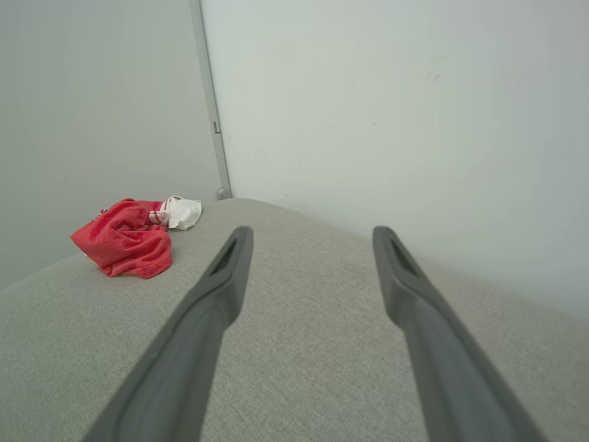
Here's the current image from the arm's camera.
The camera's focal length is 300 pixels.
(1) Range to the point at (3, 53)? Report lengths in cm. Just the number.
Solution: 57.3
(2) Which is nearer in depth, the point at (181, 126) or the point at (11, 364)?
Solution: point at (11, 364)
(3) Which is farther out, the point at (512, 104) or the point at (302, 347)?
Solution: point at (512, 104)
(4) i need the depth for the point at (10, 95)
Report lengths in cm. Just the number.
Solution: 59.8
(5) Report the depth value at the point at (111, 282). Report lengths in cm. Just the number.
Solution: 42.5
